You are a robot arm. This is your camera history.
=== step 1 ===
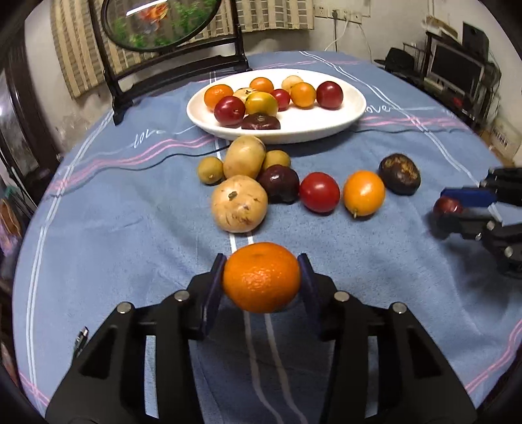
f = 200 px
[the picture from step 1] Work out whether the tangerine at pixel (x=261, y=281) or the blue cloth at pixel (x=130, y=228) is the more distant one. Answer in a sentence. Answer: As for the tangerine at pixel (x=261, y=281) and the blue cloth at pixel (x=130, y=228), the farther away is the blue cloth.
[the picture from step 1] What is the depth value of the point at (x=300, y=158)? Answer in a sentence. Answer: The estimated depth of the point at (x=300, y=158) from the camera is 0.199 metres.
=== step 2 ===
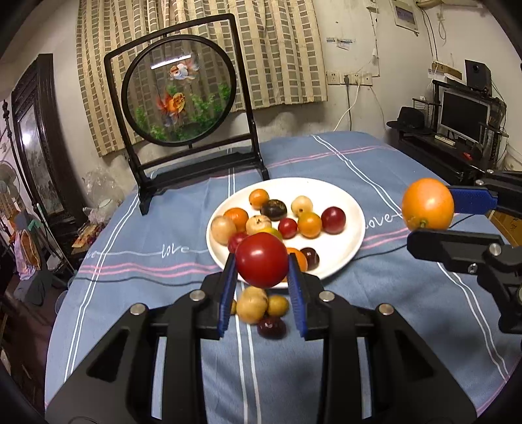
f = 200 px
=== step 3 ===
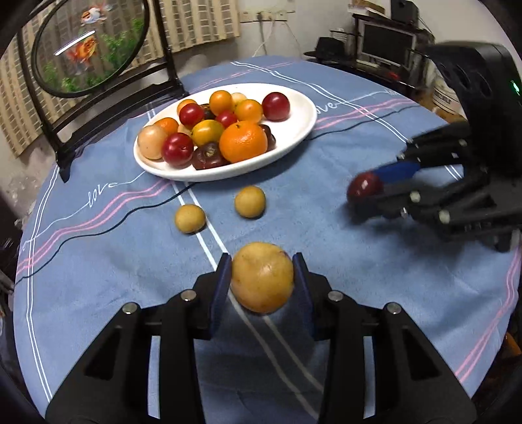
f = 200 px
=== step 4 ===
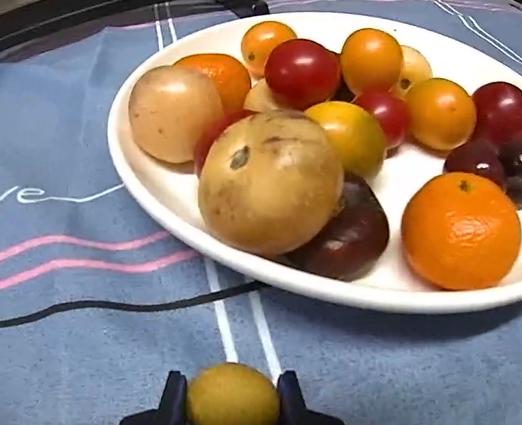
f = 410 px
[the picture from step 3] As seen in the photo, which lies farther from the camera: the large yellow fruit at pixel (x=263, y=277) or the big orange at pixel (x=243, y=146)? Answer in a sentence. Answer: Of the pair the large yellow fruit at pixel (x=263, y=277) and the big orange at pixel (x=243, y=146), the one farther out is the big orange.
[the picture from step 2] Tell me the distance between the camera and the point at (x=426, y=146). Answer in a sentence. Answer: From where the picture was taken, the point at (x=426, y=146) is about 0.833 metres away.
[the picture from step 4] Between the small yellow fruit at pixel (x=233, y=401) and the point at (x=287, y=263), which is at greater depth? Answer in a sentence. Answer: Checking the small yellow fruit at pixel (x=233, y=401) against the point at (x=287, y=263), the farther from the camera turns out to be the point at (x=287, y=263).
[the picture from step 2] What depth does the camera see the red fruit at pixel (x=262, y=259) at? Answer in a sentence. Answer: Relative to the camera, the red fruit at pixel (x=262, y=259) sits at a depth of 0.103 metres.
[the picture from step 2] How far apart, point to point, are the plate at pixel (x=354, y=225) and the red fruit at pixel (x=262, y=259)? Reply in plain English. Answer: Straight-line distance, the plate at pixel (x=354, y=225) to the red fruit at pixel (x=262, y=259): 0.237 metres.
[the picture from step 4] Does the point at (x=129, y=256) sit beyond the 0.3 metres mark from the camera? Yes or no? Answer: No.
